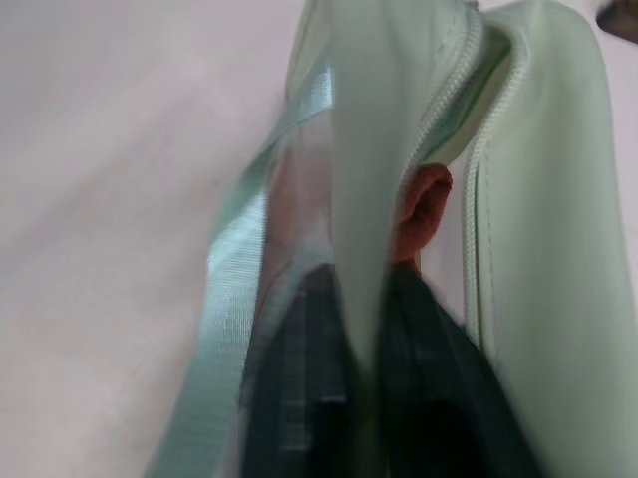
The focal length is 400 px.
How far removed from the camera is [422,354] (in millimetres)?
62

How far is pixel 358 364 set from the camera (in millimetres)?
65

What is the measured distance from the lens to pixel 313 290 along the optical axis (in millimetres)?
71

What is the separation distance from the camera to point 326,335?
0.209 ft

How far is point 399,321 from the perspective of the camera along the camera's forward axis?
6.6 cm

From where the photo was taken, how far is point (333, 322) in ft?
0.21

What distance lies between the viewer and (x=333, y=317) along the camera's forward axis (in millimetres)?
66

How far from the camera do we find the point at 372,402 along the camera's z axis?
0.06 meters

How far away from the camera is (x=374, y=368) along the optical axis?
0.209 ft
